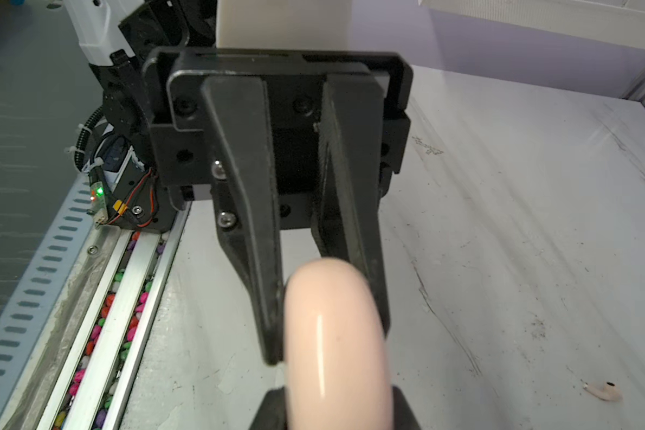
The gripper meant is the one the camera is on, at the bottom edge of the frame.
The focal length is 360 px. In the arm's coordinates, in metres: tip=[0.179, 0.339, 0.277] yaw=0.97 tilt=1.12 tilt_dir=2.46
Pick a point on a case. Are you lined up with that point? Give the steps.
Case: pixel (336, 333)
Going straight down, the gripper lands at: (331, 409)
Error right in the picture ≈ -0.005 m
Error up in the picture ≈ 0.007 m
Picture right, in the arm's axes = (cos(yaw), sin(yaw)) = (cos(0.97), sin(0.97)) = (0.565, 0.825)
Picture up, in the arm's axes = (-sin(yaw), cos(yaw)) = (-0.825, 0.565)
Move = error right × picture right + error up × picture up = -0.005 × (0.565, 0.825) + 0.007 × (-0.825, 0.565) = (-0.009, 0.000) m
Goal = tip + move = (0.179, 0.339) + (-0.009, 0.000) = (0.170, 0.339) m
Length of the move = √((-0.009)² + 0.000²) = 0.009 m
Lined up (within 0.02 m)? 0.009 < 0.02, so yes
